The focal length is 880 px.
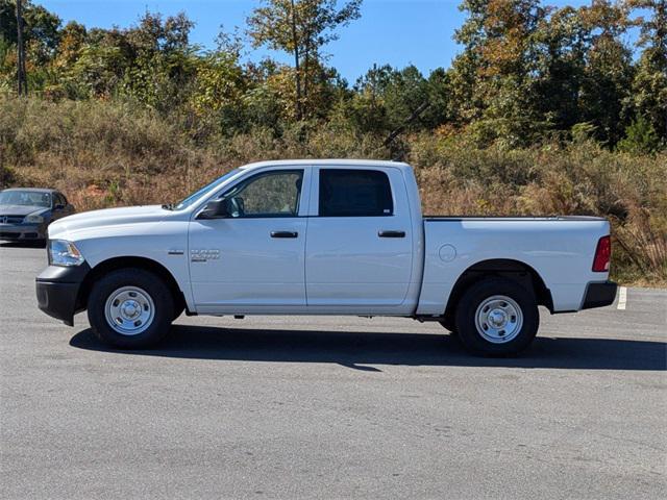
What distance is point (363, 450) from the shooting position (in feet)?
19.9

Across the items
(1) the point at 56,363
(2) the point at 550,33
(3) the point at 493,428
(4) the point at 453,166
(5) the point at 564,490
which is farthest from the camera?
(2) the point at 550,33

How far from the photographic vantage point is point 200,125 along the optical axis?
111 ft

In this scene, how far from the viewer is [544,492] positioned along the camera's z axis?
5387mm

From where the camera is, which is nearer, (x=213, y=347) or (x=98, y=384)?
(x=98, y=384)

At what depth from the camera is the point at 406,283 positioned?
8977 mm

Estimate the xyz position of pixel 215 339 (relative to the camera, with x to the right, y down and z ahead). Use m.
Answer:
(-1.32, 0.99, 9.84)

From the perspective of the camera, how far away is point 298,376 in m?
8.14

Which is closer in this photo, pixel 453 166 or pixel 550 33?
pixel 453 166

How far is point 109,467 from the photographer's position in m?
5.57

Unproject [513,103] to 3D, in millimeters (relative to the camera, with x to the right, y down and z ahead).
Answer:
(7254, -5909, 35625)

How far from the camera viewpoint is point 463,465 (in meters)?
5.82

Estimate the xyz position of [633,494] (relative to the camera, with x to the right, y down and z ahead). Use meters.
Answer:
(1.84, 1.50, 5.42)

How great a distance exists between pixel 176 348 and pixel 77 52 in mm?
36624

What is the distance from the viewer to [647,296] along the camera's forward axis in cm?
1495

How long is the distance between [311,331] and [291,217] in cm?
197

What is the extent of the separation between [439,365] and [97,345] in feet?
11.6

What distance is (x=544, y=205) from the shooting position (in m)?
21.6

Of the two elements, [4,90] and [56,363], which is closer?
[56,363]

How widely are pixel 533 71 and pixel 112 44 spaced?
18675mm

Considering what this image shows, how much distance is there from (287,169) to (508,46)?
2882cm

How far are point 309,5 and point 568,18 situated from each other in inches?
473

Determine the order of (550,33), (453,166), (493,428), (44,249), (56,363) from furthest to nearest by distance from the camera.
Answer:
(550,33), (453,166), (44,249), (56,363), (493,428)
